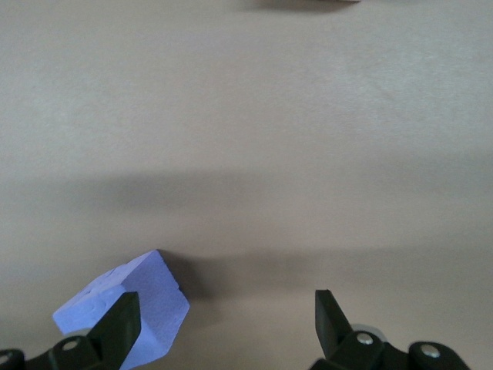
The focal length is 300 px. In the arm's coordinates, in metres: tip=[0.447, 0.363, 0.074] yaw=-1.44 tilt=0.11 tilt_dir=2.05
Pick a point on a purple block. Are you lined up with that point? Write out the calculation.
Purple block: pixel (146, 275)
Where the gripper would land: (243, 245)
Offset right in the image ≈ -0.070 m
Offset up in the image ≈ -0.014 m
Image right, in the arm's axes = (cos(yaw), sin(yaw)) = (cos(-1.44), sin(-1.44)) = (0.130, -0.991)
Image up, in the arm's axes = (-sin(yaw), cos(yaw)) = (0.991, 0.130)
Move = offset right × image right + offset up × image up = -0.070 × (0.130, -0.991) + (-0.014) × (0.991, 0.130) = (-0.023, 0.068) m
New position = tip + move = (0.447, 0.363) + (-0.023, 0.068) = (0.424, 0.431) m
Length of the move = √((-0.023)² + 0.068²) = 0.072 m
Lined up (within 0.02 m)? 0.072 ≥ 0.02, so no
